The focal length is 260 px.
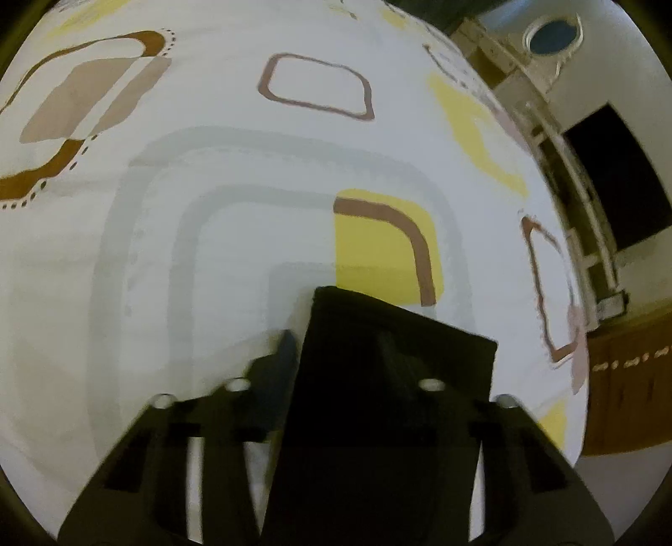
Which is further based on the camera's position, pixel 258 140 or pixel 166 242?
pixel 258 140

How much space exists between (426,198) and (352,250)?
93 millimetres

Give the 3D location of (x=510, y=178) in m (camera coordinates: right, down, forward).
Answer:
(0.274, -0.147, 0.321)

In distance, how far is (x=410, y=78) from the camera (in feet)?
0.950

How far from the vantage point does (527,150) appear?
0.510 m

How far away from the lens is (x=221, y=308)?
0.108m

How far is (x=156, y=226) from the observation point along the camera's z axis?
0.341 feet

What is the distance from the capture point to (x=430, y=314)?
15.9cm

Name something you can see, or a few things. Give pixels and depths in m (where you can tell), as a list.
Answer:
- black pants (399,344)
- white sheet (210,168): 0.125 m

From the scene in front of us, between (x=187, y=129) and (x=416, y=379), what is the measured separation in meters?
0.180

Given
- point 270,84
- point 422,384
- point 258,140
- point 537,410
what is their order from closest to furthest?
point 422,384
point 258,140
point 270,84
point 537,410

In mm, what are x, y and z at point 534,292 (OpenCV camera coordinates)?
(239, 26, 245)

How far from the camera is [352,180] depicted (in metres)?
0.166

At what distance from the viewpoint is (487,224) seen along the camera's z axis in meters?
0.231

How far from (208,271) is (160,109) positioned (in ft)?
0.415

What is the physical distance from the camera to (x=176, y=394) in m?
0.087

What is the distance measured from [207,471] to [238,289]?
8.6 centimetres

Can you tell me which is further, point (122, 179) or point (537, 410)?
point (537, 410)
